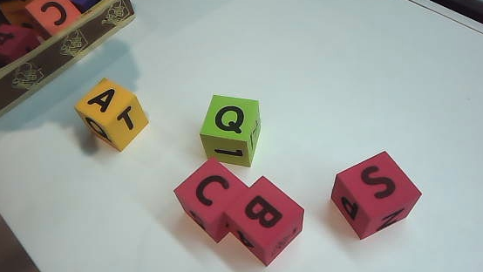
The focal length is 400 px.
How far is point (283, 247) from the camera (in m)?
0.374
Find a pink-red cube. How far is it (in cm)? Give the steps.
Pixel: (266, 219)
Opposite edges: (241, 194), (289, 242)
Apparent span = √((289 − 241)² + (242 − 194)²) = 68 px
Actual span ≈ 6.3 cm
Depth = focal length × actual span / apparent span = 400 × 6.3 / 68 = 37.1 cm
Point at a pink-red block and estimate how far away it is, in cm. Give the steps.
Pixel: (374, 194)
Opposite edges: (343, 215), (403, 172)
Apparent span = √((403 − 343)² + (215 − 172)²) = 74 px
Actual span ≈ 6.8 cm
Depth = focal length × actual span / apparent span = 400 × 6.8 / 74 = 36.8 cm
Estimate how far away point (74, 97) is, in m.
0.514
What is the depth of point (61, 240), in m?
0.417
